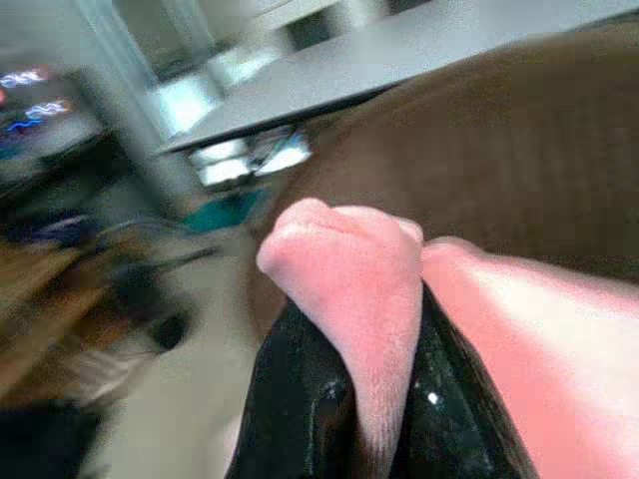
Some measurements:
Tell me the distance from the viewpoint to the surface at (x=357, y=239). Roughly 2.5 in.
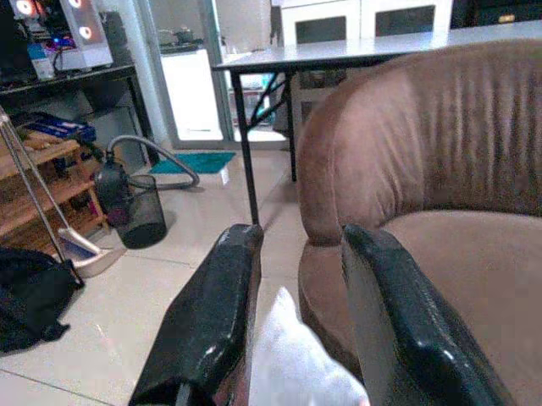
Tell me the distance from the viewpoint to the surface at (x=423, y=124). Roughly 29.3 in.
